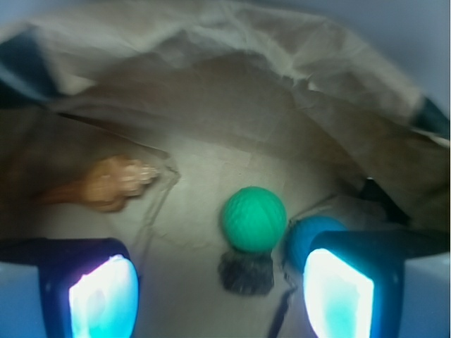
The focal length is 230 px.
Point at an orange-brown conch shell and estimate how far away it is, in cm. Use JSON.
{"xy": [118, 177], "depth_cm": 13.4}
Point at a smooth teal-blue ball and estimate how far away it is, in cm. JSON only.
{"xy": [307, 228], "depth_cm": 15.5}
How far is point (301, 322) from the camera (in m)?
0.163
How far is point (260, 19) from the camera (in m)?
0.081
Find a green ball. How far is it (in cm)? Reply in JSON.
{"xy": [254, 216], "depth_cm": 14.0}
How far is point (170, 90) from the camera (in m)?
0.141
